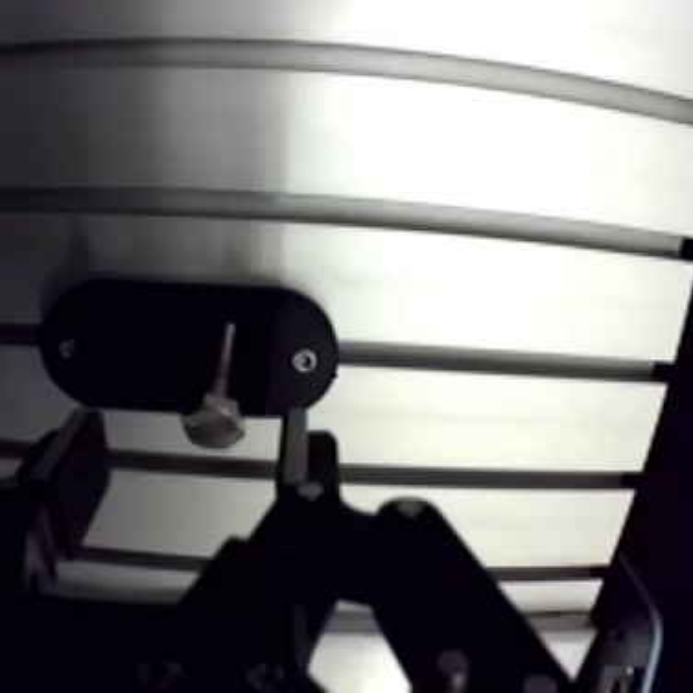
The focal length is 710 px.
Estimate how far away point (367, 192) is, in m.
0.223
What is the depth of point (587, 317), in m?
0.242
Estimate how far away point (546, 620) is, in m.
0.298
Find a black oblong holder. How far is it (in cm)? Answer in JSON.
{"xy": [133, 332], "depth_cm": 23.2}
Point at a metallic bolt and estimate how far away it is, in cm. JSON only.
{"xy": [305, 360], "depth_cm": 23.7}
